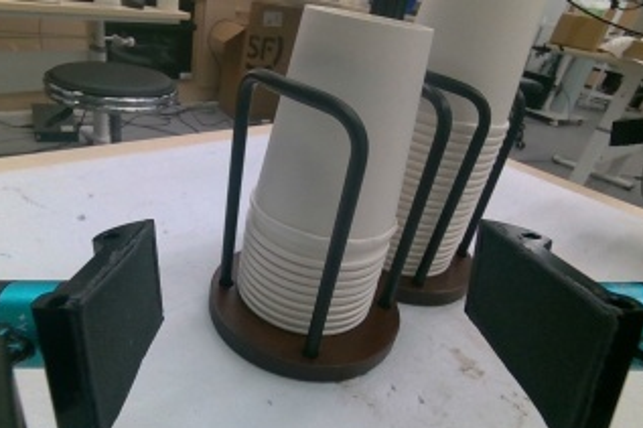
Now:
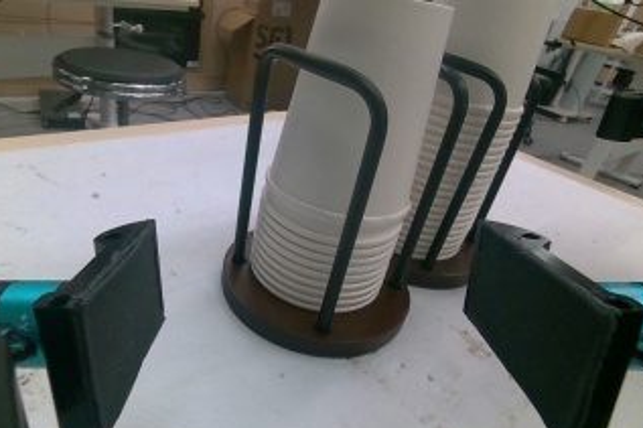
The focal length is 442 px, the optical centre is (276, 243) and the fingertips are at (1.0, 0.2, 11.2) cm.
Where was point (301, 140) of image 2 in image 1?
[284, 164]
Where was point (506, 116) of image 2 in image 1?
[491, 133]
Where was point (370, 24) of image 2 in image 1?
[349, 48]
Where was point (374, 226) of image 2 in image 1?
[359, 248]
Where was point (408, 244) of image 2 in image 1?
[397, 261]
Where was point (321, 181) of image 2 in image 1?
[304, 205]
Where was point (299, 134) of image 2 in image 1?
[281, 158]
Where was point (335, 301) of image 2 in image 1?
[323, 323]
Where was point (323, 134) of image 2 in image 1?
[305, 158]
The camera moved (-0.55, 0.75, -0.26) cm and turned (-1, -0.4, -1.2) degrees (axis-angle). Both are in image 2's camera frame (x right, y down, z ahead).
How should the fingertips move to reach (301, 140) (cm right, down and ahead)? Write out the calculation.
Same point in image 1: (284, 164)
Lens distortion: small
With the camera's turn undone = (284, 164) rotated by (1, 0.4, 1.2) degrees = (289, 156)
Shift in y = 156 - 140 = 16 px
Pixels from centre = 156 - 243 = -87 px
Depth = (focal length · move down - pixels from centre · move ahead) / shift = (442 · 0.75 - (-87) · (-0.26)) / 16 = (331.5 - 22.62) / 16 = 308.88 / 16 = 19.3 cm
Right of the camera = (x - centre x) · depth / focal length = (301 - 276) · 19.3 / 442 = 1.1 cm
Down from the camera = (y - centre y) · depth / focal length = (140 - 243) · 19.3 / 442 = -4.5 cm
From the fingertips = (right, down, depth) - fingertips = (1.1, -4.5, 19.3) - (1.0, 0.2, 11.2) = (0.1, -4.7, 8.1) cm
Is that point where the fingertips would close? no
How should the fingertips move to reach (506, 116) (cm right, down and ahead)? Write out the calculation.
Same point in image 1: (491, 133)
Lens distortion: small
With the camera's turn undone = (491, 133) rotated by (1, 0.4, 1.2) degrees = (498, 129)
Shift in y = 129 - 116 = 13 px
Pixels from centre = 129 - 243 = -114 px
Depth = (focal length · move down - pixels from centre · move ahead) / shift = (442 · 0.75 - (-114) · (-0.26)) / 13 = (331.5 - 29.64) / 13 = 301.86 / 13 = 23.2 cm
Right of the camera = (x - centre x) · depth / focal length = (506 - 276) · 23.2 / 442 = 12.1 cm
Down from the camera = (y - centre y) · depth / focal length = (116 - 243) · 23.2 / 442 = -6.7 cm
From the fingertips = (right, down, depth) - fingertips = (12.1, -6.7, 23.2) - (1.0, 0.2, 11.2) = (11.1, -6.9, 12.0) cm
Is that point where the fingertips would close? no
